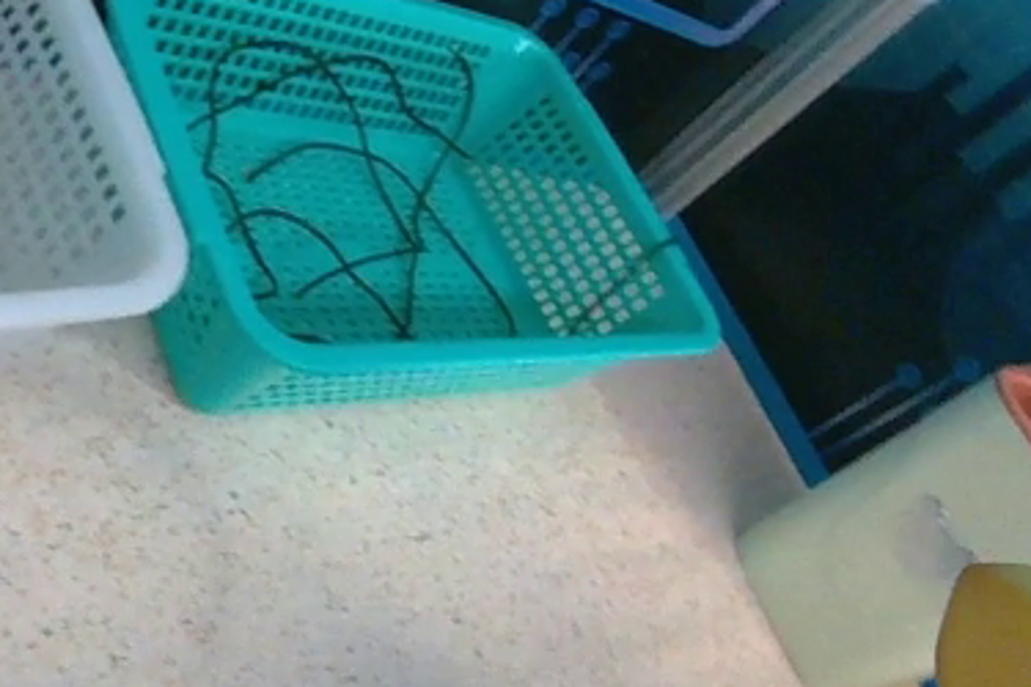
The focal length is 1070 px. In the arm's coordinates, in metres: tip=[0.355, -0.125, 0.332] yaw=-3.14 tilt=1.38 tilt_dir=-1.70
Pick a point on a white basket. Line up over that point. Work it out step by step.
White basket: pixel (64, 226)
Going straight down, the gripper lands: below the picture
Error right in the picture ≈ -0.002 m
Error up in the picture ≈ 0.284 m
Picture right, in the arm's axes = (cos(yaw), sin(yaw)) = (cos(-3.14), sin(-3.14)) = (-1.000, -0.002)
Picture up, in the arm's axes = (-sin(yaw), cos(yaw)) = (0.002, -1.000)
Move = error right × picture right + error up × picture up = -0.002 × (-1.000, -0.002) + 0.284 × (0.002, -1.000) = (0.003, -0.284) m
New position = tip + move = (0.355, -0.125) + (0.003, -0.284) = (0.358, -0.409) m
Distance to move = √(0.003² + (-0.284)²) = 0.284 m
Lined up before the move (within 0.02 m)? 0.284 ≥ 0.02, so no
